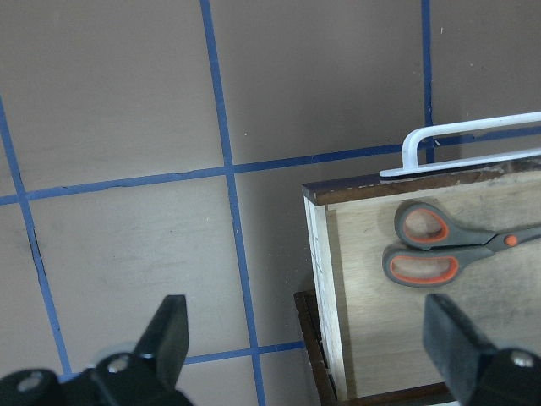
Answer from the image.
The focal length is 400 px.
Operator: Depth comparison between the surface at [434, 311] and the surface at [282, 227]: which is farther?
Robot: I think the surface at [282, 227].
